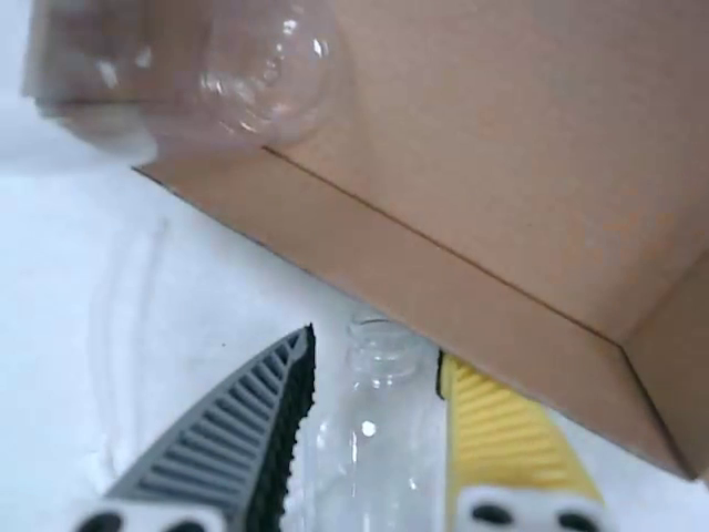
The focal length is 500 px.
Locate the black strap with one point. not in view
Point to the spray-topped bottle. not visible
